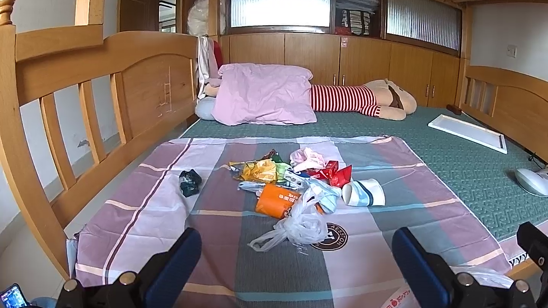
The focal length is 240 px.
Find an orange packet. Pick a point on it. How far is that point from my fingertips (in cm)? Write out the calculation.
Where the fingertips would meet: at (294, 226), depth ≈ 13.1 cm
Orange packet: at (276, 200), depth ≈ 46.9 cm
Forward = object depth - fingertip depth = 46.9 - 13.1 = 33.8 cm
Right of the fingertips ≈ -3.7 cm
Down from the fingertips ≈ 3.7 cm
Total distance = √(forward² + right² + down²) = √(33.8² + (-3.7)² + 3.7²) = 34.2 cm
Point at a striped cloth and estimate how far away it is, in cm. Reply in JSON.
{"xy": [327, 98], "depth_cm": 123.3}
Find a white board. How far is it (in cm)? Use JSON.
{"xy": [458, 128], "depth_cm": 113.5}
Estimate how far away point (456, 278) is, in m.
0.065
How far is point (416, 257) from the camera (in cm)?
8.5
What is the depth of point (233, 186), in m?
0.588
